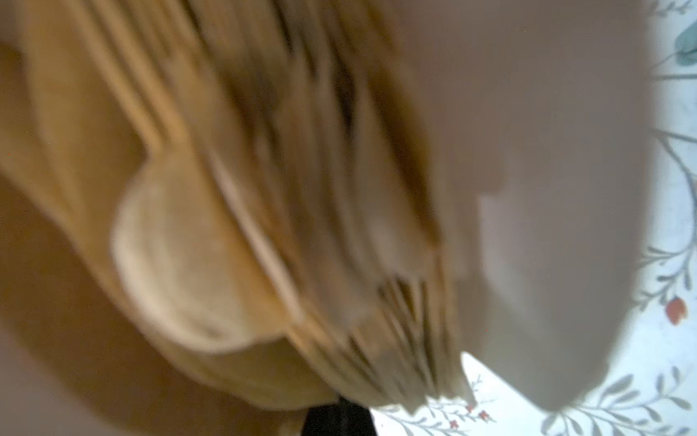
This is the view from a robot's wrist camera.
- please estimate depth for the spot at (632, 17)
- 11.0cm.
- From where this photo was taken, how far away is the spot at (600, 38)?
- Approximately 11.1cm.
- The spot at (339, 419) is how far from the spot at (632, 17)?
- Estimated: 16.8cm.
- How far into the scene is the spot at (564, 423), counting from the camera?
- Its depth is about 12.1cm.
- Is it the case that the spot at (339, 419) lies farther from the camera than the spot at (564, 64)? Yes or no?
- No.
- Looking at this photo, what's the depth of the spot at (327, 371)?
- About 8.4cm.
